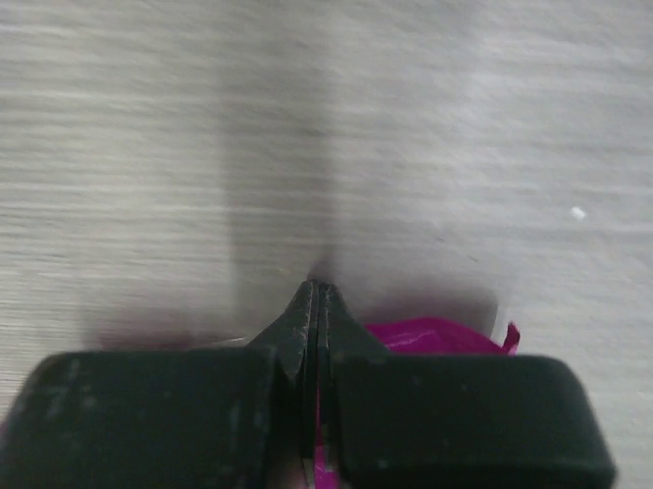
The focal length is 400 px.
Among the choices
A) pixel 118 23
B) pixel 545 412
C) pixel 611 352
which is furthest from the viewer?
pixel 611 352

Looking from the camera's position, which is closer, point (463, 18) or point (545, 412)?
point (545, 412)

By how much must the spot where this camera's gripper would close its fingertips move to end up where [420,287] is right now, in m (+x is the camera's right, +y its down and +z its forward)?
(0.039, -0.001, 0.005)

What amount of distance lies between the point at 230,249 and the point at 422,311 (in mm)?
79

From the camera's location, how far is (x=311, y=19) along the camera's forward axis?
0.361 ft

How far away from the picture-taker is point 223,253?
0.476ft

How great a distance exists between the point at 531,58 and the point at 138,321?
0.545ft

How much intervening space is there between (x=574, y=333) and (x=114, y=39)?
0.198 m

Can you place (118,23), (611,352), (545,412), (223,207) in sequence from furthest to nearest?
(611,352), (223,207), (118,23), (545,412)

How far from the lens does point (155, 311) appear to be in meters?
0.157

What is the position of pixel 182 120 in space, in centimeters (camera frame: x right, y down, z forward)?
(-4.5, -3.8, 12.3)

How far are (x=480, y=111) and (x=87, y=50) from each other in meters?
0.117

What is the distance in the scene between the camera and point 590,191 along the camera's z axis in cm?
13.6

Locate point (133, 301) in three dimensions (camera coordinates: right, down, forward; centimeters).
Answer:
(-7.6, 2.2, 15.5)

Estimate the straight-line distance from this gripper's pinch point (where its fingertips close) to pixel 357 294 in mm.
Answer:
16

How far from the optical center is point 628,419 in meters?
0.194

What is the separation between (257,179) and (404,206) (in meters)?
0.051

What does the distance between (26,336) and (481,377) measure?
0.190 m

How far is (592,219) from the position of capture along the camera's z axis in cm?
14.1

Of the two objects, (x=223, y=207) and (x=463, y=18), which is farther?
(x=223, y=207)

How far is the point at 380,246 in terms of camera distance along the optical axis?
0.475 feet

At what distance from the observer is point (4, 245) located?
0.142m

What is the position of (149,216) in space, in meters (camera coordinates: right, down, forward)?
(-0.062, -0.010, 0.138)

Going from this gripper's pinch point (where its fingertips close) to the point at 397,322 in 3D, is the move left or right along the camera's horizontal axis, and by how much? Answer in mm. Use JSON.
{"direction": "right", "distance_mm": 30}

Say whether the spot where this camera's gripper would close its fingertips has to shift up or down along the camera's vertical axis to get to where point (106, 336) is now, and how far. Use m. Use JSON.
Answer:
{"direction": "down", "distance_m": 0.020}

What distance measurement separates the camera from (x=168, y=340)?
6.49 inches

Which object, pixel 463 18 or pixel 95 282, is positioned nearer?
pixel 463 18
